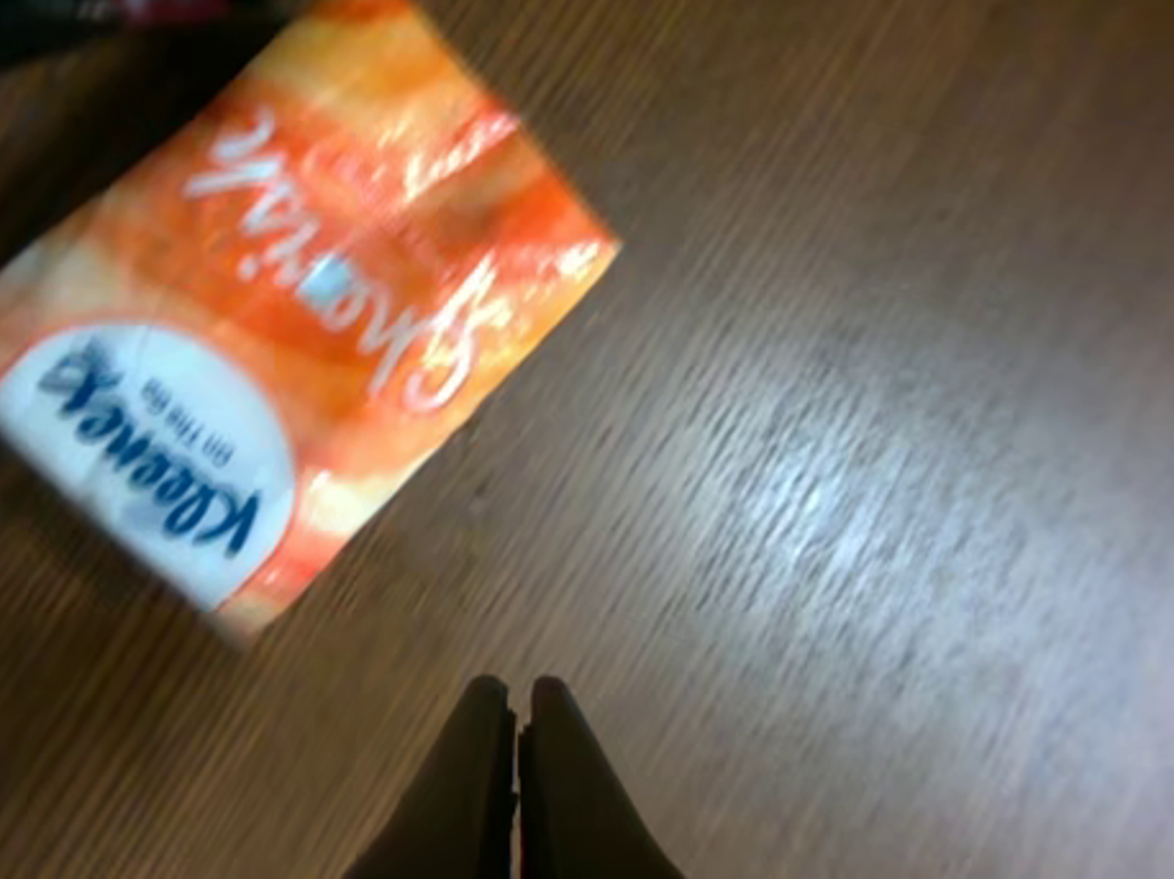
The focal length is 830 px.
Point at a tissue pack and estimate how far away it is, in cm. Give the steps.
Location: (278, 316)
Edges: (72, 498), (512, 116)
Size in the image = √((512 − 72)² + (498 − 116)²) = 583 px
Physical size ≈ 7.3 cm
Distance from the camera = focal length × physical size / size in the image = 830 × 7.3 / 583 = 10.4 cm
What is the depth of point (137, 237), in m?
0.097
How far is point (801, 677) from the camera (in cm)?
16.1
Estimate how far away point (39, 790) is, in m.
0.121
